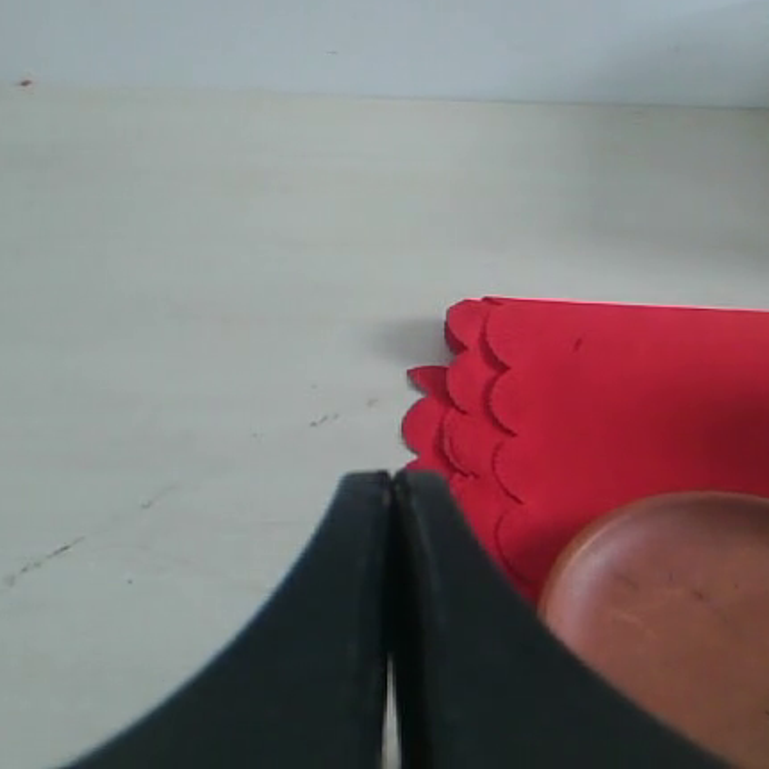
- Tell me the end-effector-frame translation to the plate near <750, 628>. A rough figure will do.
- right by 0.12 m / down by 0.13 m / forward by 0.13 m
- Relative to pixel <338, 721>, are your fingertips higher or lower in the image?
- higher
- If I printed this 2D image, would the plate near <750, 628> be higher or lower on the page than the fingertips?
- lower
